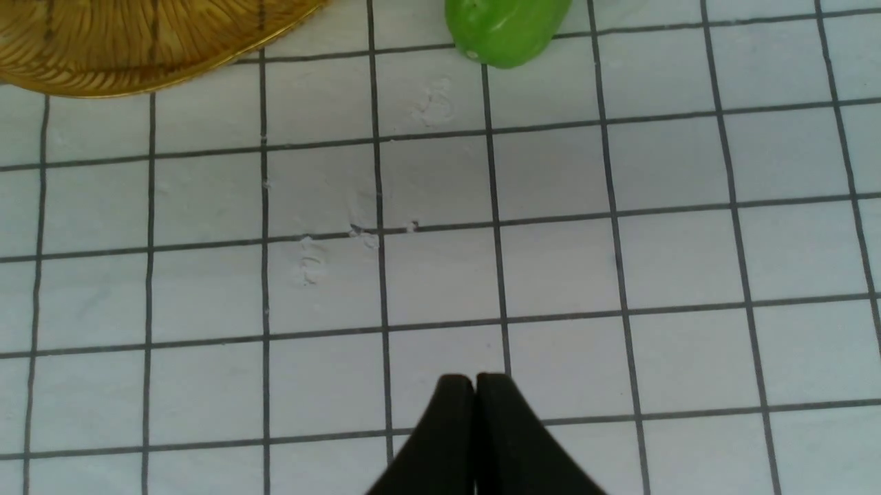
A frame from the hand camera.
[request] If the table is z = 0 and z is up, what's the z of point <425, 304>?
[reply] About 0 millimeters
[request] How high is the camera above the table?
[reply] About 255 millimeters
